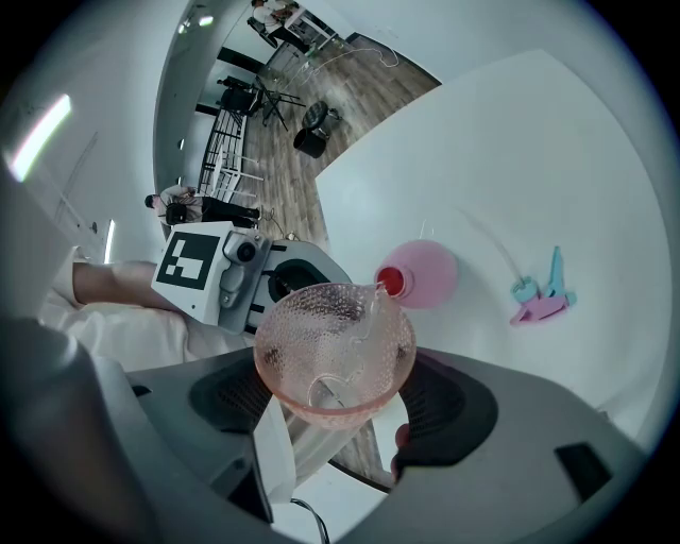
From where the picture was taken, the pink dimpled cup near 335,340 is about 9.8cm away.
From where the picture was taken, pixel 421,237 is about 23.3cm away.
From where the picture was taken, the pink bottle near 425,271 is about 12.2cm away.
From where the picture was taken, pixel 260,199 is about 234.4cm away.
